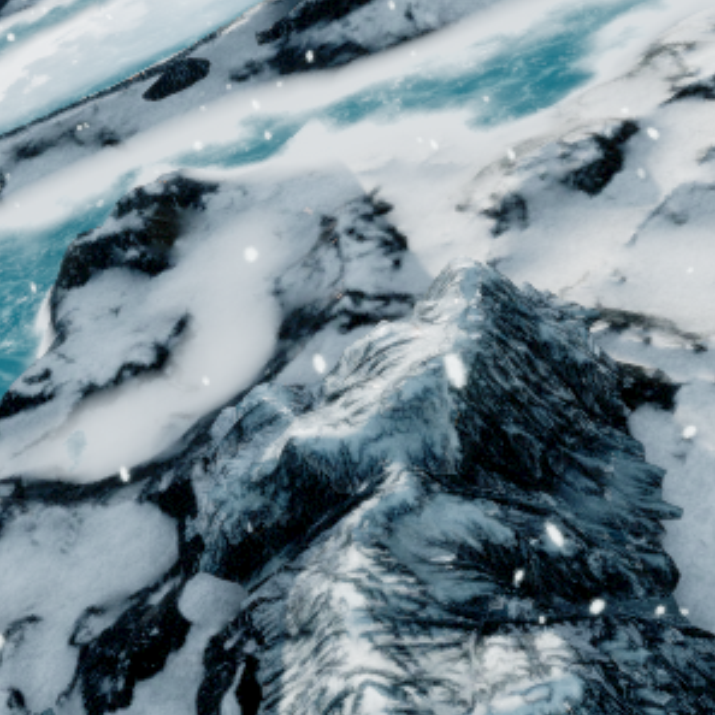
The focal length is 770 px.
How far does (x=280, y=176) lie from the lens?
23.3ft

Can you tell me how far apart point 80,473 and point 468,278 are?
2910 millimetres

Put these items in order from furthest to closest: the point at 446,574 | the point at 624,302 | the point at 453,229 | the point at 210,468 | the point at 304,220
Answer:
the point at 304,220, the point at 453,229, the point at 624,302, the point at 210,468, the point at 446,574

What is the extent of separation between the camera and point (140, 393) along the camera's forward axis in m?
5.43

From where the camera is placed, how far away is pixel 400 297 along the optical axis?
203 inches

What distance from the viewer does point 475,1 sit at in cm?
842

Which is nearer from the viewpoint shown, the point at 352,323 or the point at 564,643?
the point at 564,643

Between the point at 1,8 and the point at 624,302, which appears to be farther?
the point at 1,8

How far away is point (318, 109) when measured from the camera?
8.23 m

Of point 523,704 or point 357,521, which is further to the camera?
point 357,521

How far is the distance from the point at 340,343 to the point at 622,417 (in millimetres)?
1701

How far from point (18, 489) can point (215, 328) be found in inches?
73.9

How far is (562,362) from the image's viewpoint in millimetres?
3811

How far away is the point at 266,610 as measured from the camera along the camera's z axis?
10.1ft

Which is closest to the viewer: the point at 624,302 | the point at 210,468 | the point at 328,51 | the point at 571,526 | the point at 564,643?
the point at 564,643

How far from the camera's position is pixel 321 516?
128 inches

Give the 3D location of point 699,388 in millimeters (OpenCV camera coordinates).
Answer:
(1617, 164, 4129)

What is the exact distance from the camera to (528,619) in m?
2.95

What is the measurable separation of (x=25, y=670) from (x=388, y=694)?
2.17 metres

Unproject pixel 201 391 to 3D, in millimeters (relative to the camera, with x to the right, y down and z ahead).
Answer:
(-1125, 242, 5324)

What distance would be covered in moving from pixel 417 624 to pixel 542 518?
2.83ft

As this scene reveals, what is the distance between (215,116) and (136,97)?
51.4 inches

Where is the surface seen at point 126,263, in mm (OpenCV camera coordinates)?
(-2006, -806, 6411)
